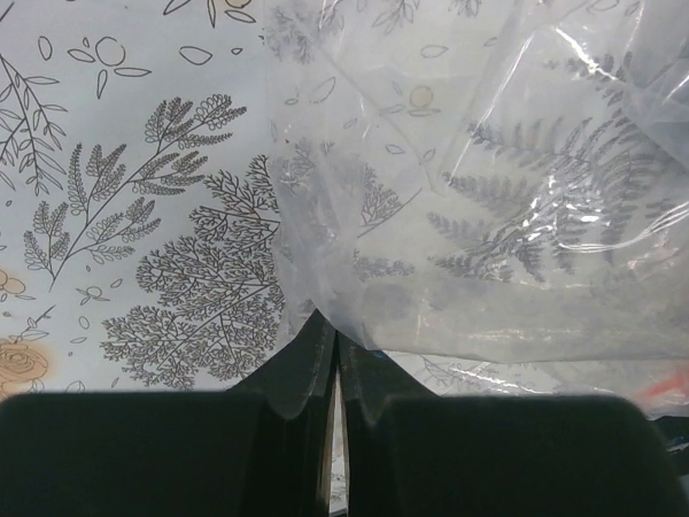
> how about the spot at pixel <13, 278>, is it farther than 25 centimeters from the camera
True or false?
false
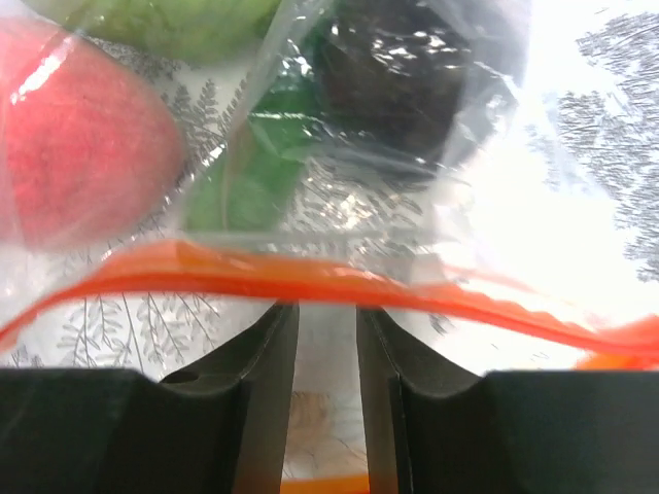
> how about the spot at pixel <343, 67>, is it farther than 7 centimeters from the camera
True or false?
true
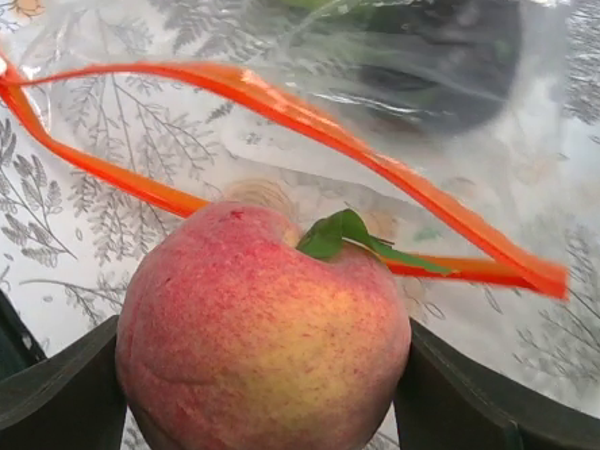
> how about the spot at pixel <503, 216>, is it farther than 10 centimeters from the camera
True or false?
true
